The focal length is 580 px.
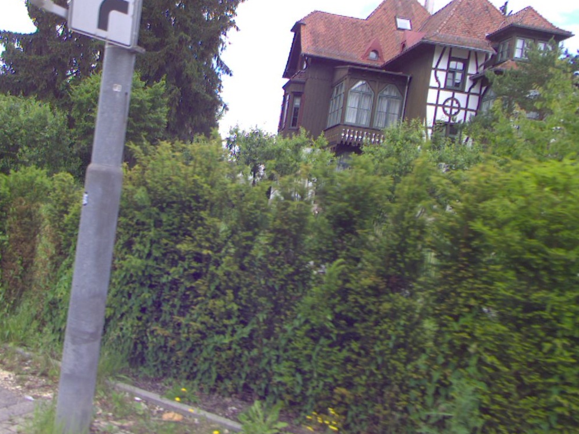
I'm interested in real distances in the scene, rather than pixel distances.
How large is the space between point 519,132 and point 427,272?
17.2ft

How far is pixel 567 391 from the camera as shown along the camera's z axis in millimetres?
3617

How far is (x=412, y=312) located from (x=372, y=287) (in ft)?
0.98

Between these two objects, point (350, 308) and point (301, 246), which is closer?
point (350, 308)

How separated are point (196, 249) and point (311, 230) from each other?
36.4 inches

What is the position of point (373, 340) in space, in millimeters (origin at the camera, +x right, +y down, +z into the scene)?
(547, 803, 4015)

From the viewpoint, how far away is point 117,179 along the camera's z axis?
10.8ft

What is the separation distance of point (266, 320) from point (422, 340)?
3.62 feet

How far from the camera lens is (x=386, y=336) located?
3987mm

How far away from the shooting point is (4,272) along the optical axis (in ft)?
18.9

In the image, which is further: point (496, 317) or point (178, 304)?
point (178, 304)

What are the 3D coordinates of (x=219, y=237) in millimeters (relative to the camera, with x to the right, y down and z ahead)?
(-571, 162, 4613)

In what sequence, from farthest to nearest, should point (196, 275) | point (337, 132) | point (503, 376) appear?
point (337, 132)
point (196, 275)
point (503, 376)

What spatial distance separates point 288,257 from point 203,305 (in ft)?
2.56

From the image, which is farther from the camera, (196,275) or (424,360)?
(196,275)

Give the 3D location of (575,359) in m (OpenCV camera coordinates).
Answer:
(1.63, 0.80, 3.66)

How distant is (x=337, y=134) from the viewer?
108 ft

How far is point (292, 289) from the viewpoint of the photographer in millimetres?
4480

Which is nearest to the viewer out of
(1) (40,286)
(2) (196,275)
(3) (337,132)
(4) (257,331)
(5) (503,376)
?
(5) (503,376)

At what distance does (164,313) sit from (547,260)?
2867mm

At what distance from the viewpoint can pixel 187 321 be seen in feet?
14.8

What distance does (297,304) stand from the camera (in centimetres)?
433

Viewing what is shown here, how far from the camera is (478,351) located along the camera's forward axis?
3803 mm
